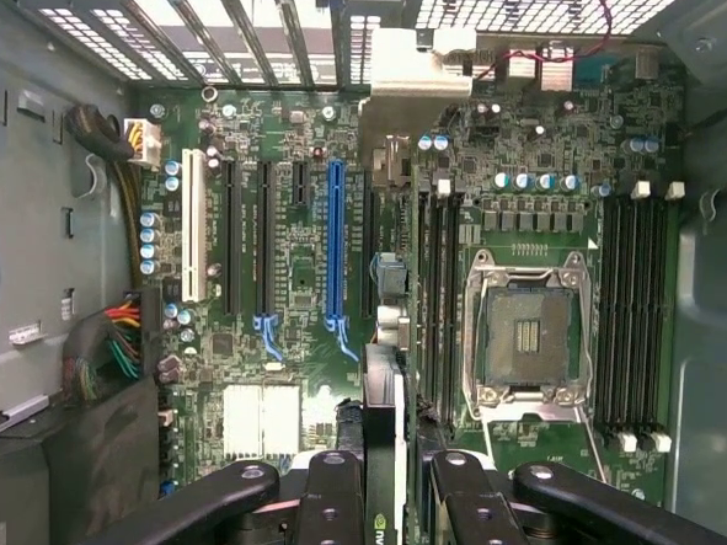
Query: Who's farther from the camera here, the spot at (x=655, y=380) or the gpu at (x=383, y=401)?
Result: That would be the spot at (x=655, y=380).
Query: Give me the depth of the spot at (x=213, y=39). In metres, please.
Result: Close to 0.217 metres.
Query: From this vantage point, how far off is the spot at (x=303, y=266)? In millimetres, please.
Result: Somewhere near 286 millimetres.
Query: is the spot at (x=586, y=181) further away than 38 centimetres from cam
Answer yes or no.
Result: no
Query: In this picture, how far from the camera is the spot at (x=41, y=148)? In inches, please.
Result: It's about 8.0 inches away.
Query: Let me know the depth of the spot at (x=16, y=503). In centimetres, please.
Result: Approximately 16.4 centimetres.
